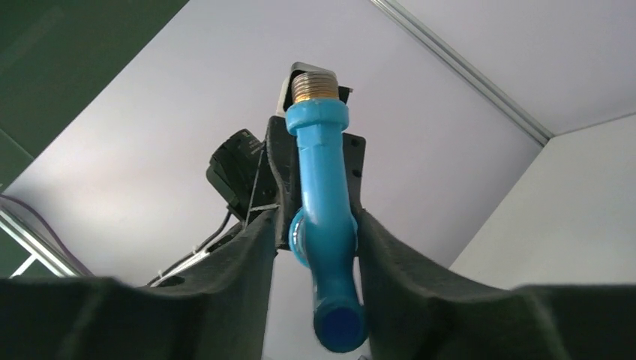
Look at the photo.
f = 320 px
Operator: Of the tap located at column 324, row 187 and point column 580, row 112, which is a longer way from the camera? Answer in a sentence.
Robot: Point column 580, row 112 is further away.
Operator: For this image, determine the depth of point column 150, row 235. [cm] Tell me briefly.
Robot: Depth: 79.1cm.
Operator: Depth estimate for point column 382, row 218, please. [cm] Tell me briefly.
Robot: About 81.5cm.
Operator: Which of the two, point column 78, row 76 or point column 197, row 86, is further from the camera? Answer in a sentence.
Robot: Point column 78, row 76 is further.
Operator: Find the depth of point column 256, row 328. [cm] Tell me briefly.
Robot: 9.2cm or so.
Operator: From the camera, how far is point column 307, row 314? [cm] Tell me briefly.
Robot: 79.1cm.
